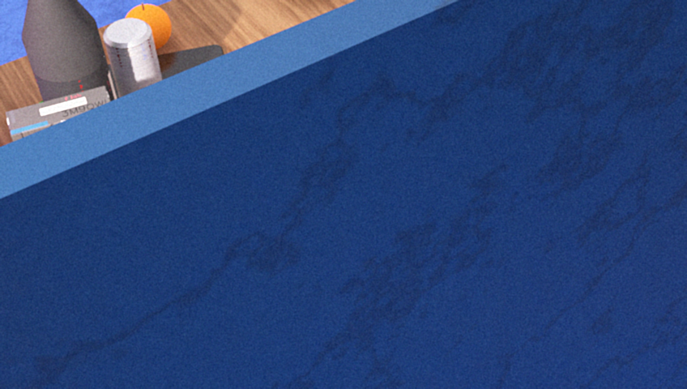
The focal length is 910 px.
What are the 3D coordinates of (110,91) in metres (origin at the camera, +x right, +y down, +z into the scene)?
(-0.251, -0.110, 0.985)

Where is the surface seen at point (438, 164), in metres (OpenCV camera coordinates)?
(0.038, -0.012, 0.365)

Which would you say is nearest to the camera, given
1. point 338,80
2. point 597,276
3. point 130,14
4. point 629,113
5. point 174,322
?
point 338,80

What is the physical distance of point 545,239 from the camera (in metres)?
0.463

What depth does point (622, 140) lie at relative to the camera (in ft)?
1.454

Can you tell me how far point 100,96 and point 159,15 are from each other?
0.316 m

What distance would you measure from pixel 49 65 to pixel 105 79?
6.7 centimetres

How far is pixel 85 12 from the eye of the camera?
92.4cm

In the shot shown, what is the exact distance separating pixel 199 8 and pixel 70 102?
42.4 centimetres

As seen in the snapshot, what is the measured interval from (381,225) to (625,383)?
41.0cm

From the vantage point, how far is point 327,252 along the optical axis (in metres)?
0.359

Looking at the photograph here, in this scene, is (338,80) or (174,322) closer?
(338,80)

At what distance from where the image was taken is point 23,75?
46.36 inches

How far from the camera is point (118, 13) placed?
7.711 ft

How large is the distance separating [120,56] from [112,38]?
0.021 metres

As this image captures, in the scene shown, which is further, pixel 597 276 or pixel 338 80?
pixel 597 276

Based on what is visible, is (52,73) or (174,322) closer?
(174,322)

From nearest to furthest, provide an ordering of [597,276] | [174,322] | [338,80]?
1. [338,80]
2. [174,322]
3. [597,276]

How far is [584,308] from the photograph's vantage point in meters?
0.553

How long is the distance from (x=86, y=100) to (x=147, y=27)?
0.554 ft

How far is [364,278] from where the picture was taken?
0.387 metres

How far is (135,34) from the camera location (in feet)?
3.319

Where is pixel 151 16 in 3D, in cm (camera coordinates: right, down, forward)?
(-24.6, -22.7, 116.8)
